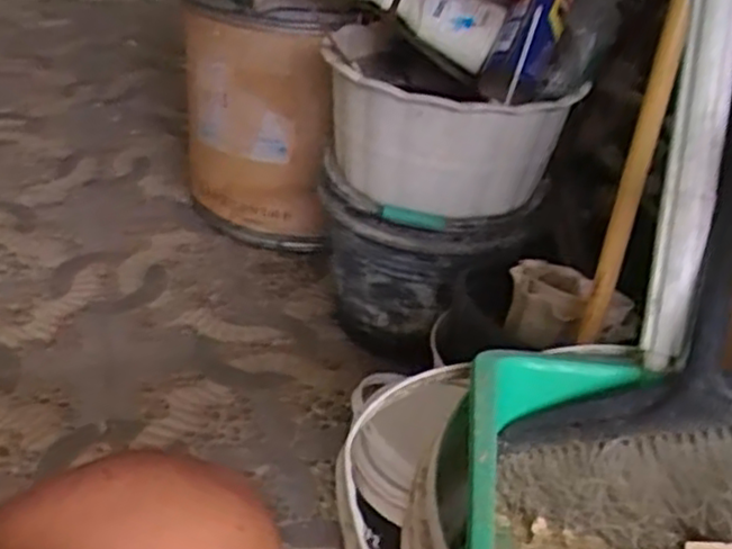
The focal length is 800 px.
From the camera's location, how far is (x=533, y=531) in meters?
0.482

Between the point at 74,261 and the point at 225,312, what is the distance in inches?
10.17

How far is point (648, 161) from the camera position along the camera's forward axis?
32.24 inches

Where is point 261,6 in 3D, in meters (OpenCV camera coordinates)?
(-0.151, -0.386, 1.159)

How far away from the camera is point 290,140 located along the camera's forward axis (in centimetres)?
119.0

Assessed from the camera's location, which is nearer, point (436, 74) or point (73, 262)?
point (436, 74)

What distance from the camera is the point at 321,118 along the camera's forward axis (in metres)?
1.108

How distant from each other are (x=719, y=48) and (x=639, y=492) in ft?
0.894

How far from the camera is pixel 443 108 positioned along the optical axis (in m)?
0.854

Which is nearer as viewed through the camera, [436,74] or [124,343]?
[436,74]

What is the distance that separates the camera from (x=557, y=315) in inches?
33.31

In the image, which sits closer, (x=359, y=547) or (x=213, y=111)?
(x=359, y=547)

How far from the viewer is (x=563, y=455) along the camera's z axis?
0.505 metres

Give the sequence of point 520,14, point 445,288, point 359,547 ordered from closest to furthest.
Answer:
point 359,547 → point 520,14 → point 445,288

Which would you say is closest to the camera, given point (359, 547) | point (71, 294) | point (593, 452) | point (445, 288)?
point (359, 547)

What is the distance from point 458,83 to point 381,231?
0.198 metres

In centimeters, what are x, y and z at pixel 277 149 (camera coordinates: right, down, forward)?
(-13.5, -19.1, 122.5)

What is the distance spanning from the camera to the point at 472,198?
922 millimetres

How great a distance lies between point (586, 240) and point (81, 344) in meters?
0.699

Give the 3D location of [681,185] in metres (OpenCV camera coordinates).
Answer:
(0.199, -0.056, 0.506)

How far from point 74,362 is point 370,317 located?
40.9cm

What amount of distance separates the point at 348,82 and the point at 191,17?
47.1 cm

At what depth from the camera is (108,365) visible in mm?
1094
